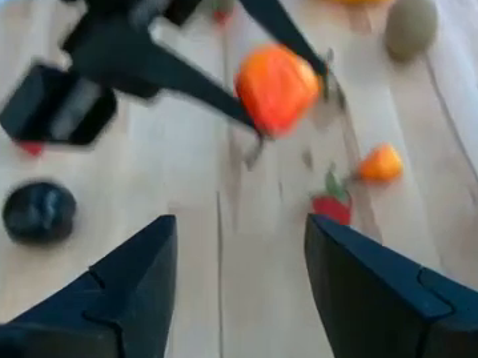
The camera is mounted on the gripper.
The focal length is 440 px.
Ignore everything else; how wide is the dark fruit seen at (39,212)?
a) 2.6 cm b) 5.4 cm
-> b)
